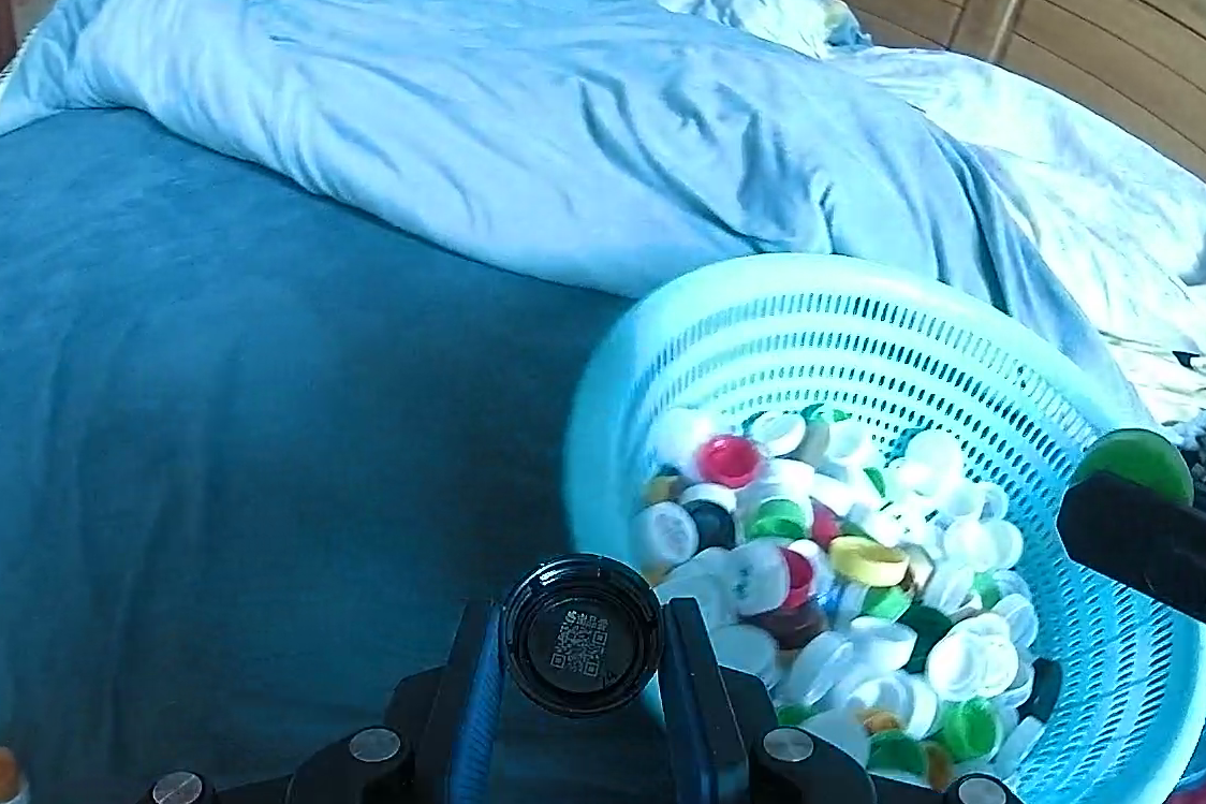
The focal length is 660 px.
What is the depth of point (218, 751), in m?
0.240
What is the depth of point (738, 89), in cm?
57.1
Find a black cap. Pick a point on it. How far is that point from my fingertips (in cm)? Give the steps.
Where the fingertips would meet: pixel (570, 625), depth ≈ 13.1 cm
Black cap: pixel (581, 627), depth ≈ 11.7 cm
Ahead = object depth - fingertip depth = 11.7 - 13.1 = -1.4 cm
Right of the fingertips ≈ 0.2 cm
Down from the fingertips ≈ -0.3 cm
Straight-line distance = √(ahead² + right² + down²) = √((-1.4)² + 0.2² + (-0.3)²) = 1.4 cm
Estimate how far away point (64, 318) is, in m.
0.423
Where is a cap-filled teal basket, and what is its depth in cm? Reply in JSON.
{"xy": [741, 336], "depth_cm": 36.9}
